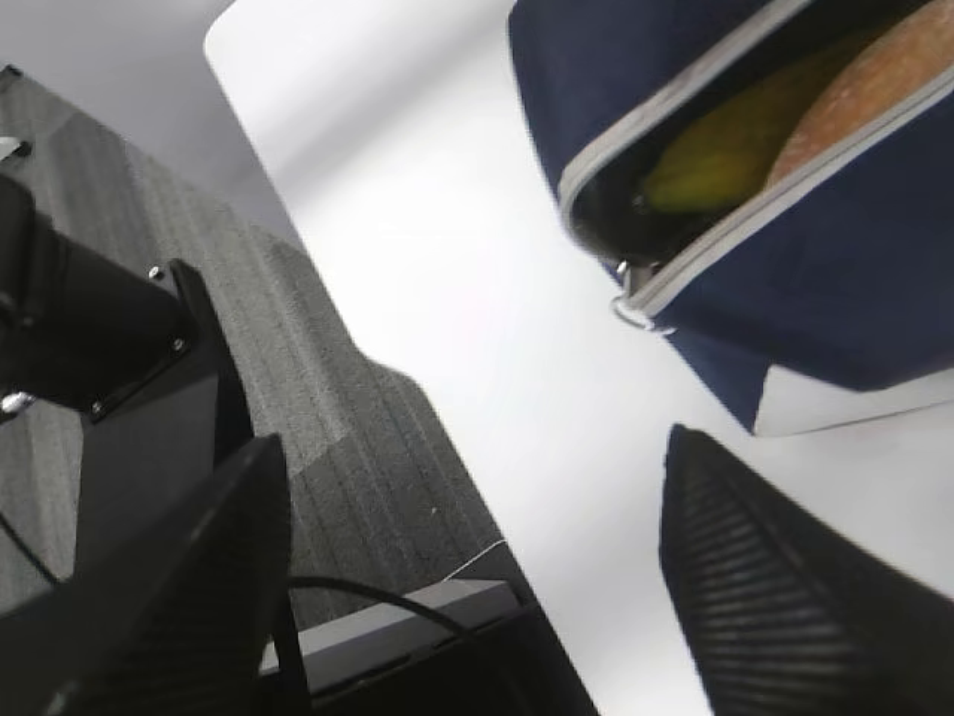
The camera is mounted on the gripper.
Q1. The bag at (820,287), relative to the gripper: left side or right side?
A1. right

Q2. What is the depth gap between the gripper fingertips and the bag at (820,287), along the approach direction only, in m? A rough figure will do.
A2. 0.08

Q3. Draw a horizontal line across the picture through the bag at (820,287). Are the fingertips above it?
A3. no

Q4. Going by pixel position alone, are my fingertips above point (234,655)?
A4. yes

